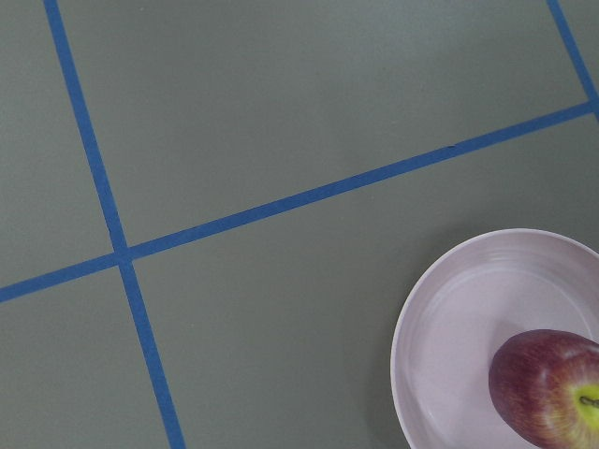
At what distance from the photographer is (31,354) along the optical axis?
317mm

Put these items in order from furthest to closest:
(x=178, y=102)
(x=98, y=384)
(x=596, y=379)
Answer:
(x=178, y=102)
(x=98, y=384)
(x=596, y=379)

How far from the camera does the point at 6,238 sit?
0.33 metres

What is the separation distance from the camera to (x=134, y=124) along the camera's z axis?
0.34 metres

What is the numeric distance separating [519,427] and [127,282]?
0.29 meters

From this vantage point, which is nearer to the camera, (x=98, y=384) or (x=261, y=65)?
(x=98, y=384)

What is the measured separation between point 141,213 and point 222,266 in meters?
0.07

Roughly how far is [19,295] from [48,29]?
0.698 ft

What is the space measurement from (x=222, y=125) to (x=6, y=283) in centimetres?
20.1

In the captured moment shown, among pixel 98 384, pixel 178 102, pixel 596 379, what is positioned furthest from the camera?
pixel 178 102

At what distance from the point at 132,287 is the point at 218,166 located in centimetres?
11.3

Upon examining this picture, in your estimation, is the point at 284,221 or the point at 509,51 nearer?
the point at 284,221

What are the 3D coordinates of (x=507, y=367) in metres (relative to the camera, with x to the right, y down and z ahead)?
(0.142, 0.096, 0.295)

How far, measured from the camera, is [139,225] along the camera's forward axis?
334 millimetres

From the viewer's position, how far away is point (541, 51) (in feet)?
1.23

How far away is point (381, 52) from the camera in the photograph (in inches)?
14.37

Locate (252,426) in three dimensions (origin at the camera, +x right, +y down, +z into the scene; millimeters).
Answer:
(-35, 147, 320)

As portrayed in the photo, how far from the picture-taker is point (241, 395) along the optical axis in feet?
1.06

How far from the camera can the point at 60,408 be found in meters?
0.31

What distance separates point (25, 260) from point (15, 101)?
0.415ft

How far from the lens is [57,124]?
0.34m

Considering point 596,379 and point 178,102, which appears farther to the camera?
point 178,102

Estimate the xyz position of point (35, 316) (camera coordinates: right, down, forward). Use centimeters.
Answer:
(-19.5, 6.7, 32.0)
